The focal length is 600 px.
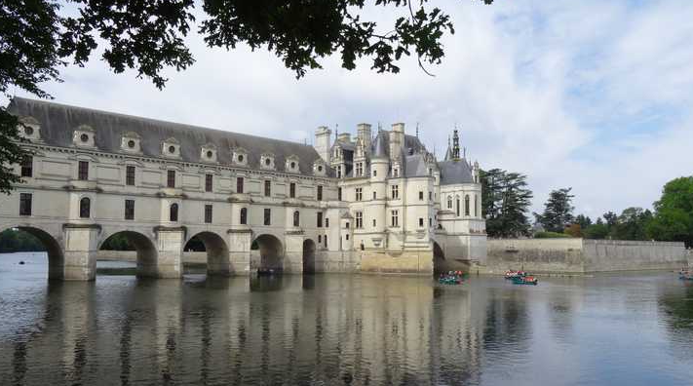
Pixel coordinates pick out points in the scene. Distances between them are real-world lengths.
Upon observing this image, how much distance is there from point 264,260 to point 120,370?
4038 centimetres

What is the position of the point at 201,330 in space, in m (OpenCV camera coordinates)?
(-5.02, 4.77, 20.57)

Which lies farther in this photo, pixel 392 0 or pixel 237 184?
pixel 237 184

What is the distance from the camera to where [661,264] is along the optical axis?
74.3 metres

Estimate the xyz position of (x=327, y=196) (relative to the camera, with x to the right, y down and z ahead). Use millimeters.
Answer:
(-1886, 330, 57659)

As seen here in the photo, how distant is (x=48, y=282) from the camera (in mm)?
38905

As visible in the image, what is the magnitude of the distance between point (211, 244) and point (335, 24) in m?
44.8

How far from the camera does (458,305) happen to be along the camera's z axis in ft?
99.4

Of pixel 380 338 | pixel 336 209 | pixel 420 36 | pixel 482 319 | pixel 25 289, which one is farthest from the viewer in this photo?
pixel 336 209

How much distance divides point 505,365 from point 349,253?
40390 mm

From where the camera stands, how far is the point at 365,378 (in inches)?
563

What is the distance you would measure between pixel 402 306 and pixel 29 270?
46.2m

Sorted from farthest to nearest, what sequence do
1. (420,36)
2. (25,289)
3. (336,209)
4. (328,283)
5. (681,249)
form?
(681,249) > (336,209) > (328,283) > (25,289) > (420,36)

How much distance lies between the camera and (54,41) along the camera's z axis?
1075 centimetres

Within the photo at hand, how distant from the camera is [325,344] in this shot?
18.5 metres

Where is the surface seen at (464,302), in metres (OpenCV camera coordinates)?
(6.22, 5.79, 31.82)

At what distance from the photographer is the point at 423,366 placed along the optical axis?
51.9 ft

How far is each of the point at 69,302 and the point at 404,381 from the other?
64.7 feet

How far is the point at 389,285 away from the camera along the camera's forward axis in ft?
142

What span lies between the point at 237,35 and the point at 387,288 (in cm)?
3335

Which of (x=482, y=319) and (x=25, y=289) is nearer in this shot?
(x=482, y=319)

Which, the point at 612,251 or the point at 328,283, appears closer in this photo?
the point at 328,283

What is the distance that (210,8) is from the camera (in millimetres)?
8545
